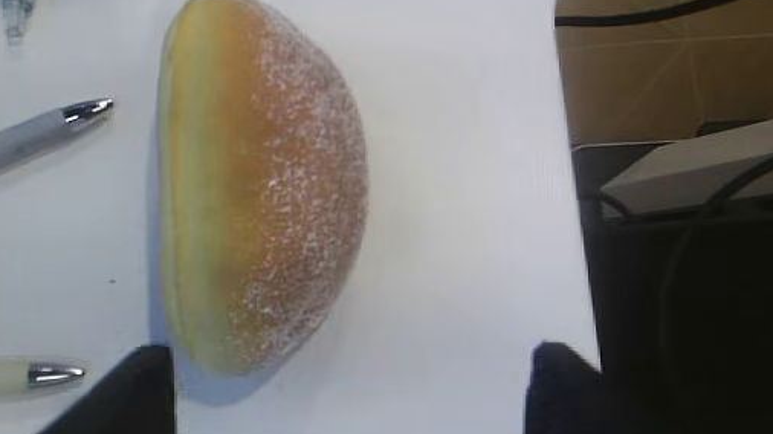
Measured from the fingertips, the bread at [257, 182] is 94 mm away.
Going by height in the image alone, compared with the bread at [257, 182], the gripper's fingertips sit lower.
